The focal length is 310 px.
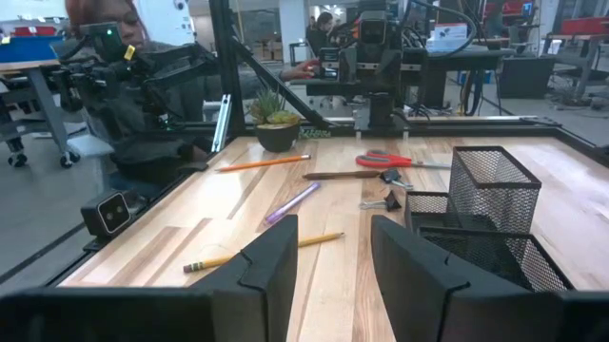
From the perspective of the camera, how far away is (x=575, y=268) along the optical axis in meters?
0.313

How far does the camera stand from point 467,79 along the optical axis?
137.4cm

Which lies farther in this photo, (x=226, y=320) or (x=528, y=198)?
(x=528, y=198)

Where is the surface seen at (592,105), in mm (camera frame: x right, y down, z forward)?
(3569, -843, 3819)

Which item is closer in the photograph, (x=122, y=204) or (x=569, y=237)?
(x=569, y=237)

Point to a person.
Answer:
(141, 116)

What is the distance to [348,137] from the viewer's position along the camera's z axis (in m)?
0.741

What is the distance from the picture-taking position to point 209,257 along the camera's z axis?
14.30 inches

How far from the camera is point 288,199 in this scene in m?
0.483

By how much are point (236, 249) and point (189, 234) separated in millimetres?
79

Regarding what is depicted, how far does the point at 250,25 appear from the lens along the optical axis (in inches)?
163.38

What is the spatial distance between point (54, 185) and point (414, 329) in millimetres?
3492

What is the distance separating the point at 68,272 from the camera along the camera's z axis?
35.4 cm

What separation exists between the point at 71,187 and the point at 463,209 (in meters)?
3.216

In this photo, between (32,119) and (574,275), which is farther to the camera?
(32,119)

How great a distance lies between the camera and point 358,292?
0.303m

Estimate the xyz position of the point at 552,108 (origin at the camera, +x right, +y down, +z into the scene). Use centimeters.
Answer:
(311.1, -81.8, 386.4)

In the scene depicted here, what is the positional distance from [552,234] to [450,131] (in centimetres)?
38.4
